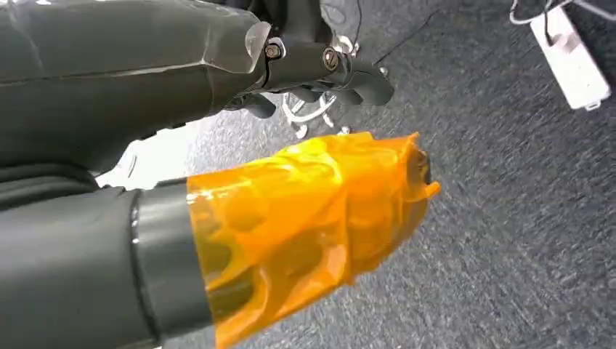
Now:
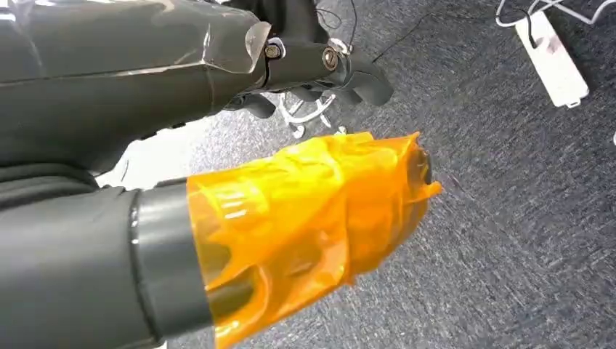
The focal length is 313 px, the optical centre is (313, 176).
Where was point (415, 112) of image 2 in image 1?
[421, 113]
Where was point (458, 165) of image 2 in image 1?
[464, 169]
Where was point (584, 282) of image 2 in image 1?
[600, 301]
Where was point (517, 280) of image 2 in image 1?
[525, 295]
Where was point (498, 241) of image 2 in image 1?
[505, 252]
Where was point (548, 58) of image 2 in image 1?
[564, 57]
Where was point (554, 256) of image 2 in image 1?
[567, 271]
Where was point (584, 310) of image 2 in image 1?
[599, 333]
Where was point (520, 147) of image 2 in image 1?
[532, 151]
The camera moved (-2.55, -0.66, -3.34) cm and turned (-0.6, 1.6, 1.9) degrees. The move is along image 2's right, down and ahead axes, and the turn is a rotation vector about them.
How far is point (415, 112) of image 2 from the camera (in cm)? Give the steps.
In image 1: (421, 113)
Lens distortion: small
Without the rotation = (421, 113) rotated by (0.6, -1.6, -1.9) degrees = (409, 107)
Disparity in x = 409 - 415 = -6 px, too small to triangulate
Depth by eye ≈ 82.2 cm
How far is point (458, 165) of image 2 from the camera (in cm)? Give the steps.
In image 1: (464, 169)
Lens distortion: small
Without the rotation = (464, 169) rotated by (0.6, -1.6, -1.9) degrees = (453, 161)
Disparity in x = 453 - 458 = -5 px, too small to triangulate
Depth by eye ≈ 70.0 cm
